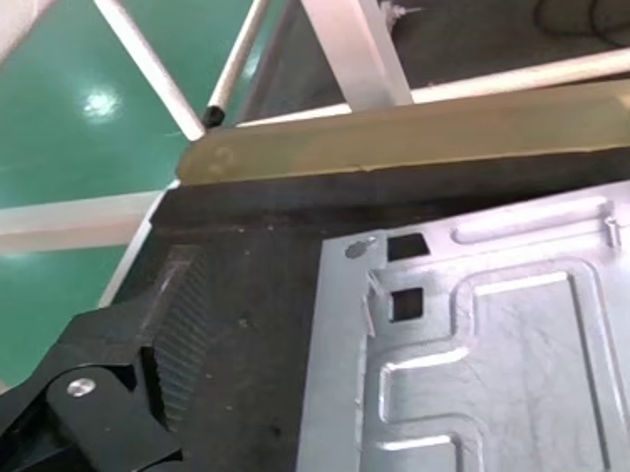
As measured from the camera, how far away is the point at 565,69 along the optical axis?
0.889 metres

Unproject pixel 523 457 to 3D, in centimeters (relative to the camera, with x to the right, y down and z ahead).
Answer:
(6.1, 6.4, 20.6)

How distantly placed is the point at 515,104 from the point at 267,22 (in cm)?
112.1

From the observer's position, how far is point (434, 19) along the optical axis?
114.1 cm

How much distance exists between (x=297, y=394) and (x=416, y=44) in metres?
0.939

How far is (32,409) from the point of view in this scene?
4.38 inches

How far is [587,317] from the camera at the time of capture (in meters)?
0.229

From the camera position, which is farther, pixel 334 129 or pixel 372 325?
pixel 334 129

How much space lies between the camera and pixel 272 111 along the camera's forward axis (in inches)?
47.66

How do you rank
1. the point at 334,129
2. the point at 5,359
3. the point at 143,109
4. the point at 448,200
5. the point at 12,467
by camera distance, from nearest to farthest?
the point at 12,467, the point at 448,200, the point at 334,129, the point at 5,359, the point at 143,109

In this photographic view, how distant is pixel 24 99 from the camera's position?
132.7 centimetres

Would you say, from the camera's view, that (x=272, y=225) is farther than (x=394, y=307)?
Yes

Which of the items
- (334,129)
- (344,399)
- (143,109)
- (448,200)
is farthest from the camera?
(143,109)

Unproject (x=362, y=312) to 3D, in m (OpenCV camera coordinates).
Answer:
(0.017, 0.027, 0.254)

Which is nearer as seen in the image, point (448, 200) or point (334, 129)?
point (448, 200)

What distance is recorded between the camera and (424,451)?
0.218m

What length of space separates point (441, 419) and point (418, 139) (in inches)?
5.59

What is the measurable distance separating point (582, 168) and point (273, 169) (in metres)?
0.143

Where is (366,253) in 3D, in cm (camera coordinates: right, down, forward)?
(2.0, 0.7, 27.2)

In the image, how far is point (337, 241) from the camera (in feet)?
0.918

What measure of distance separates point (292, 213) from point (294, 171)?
0.091 feet

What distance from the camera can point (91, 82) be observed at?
133.4cm

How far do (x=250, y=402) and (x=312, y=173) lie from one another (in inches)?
4.57
